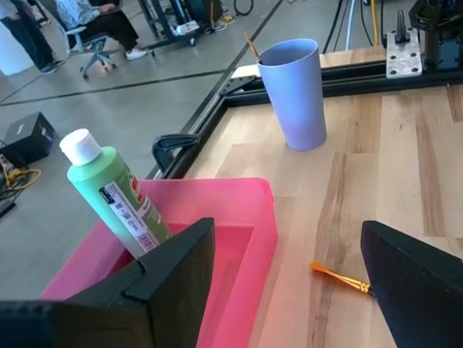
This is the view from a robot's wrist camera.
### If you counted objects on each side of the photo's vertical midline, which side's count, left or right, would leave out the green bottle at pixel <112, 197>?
right

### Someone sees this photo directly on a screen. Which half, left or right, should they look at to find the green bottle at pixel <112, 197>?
left

